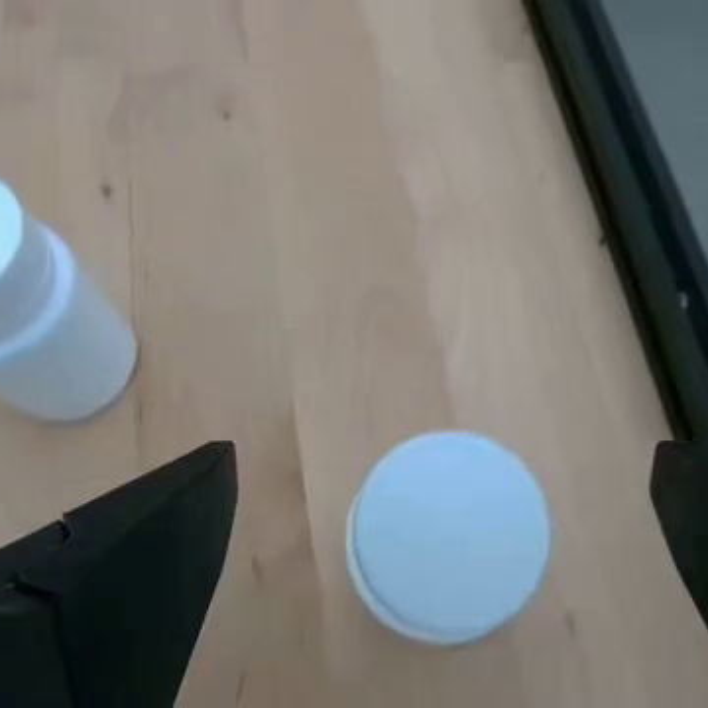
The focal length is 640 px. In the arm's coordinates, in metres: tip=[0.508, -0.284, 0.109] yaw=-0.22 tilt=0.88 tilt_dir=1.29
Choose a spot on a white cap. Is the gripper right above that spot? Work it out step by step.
White cap: at (449, 530)
Spot straight below the gripper: (424, 504)
Gap right in the picture ≈ 0.004 m
Gap up in the picture ≈ -0.005 m
Picture right, in the arm's axes = (cos(yaw), sin(yaw)) = (cos(-0.22), sin(-0.22)) = (0.976, -0.218)
Picture up, in the arm's axes = (-sin(yaw), cos(yaw)) = (0.218, 0.976)
Move = gap right × picture right + gap up × picture up = 0.004 × (0.976, -0.218) + (-0.005) × (0.218, 0.976) = (0.003, -0.006) m
New position = tip + move = (0.508, -0.284) + (0.003, -0.006) = (0.511, -0.290) m
Distance to move = √(0.003² + (-0.006)²) = 0.007 m
Lined up (within 0.02 m)? 0.007 < 0.02, so yes
